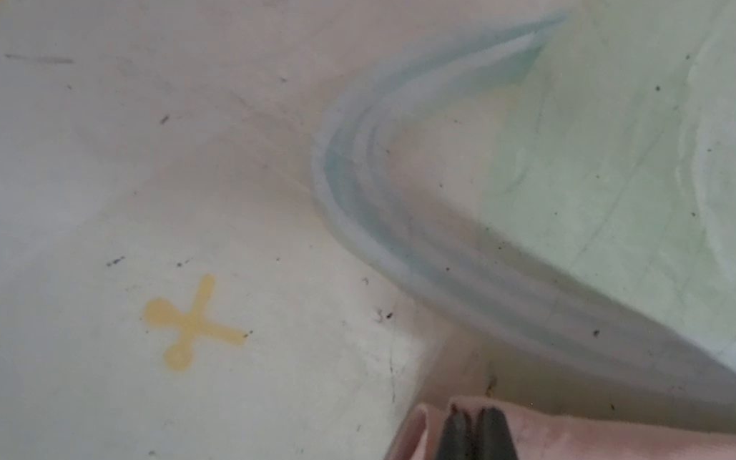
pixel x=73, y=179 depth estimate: 5.1 inches.
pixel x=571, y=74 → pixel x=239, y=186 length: 3.5 inches.
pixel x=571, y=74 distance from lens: 4.6 inches.
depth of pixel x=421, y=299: 5.2 inches.
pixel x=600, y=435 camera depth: 5.3 inches.
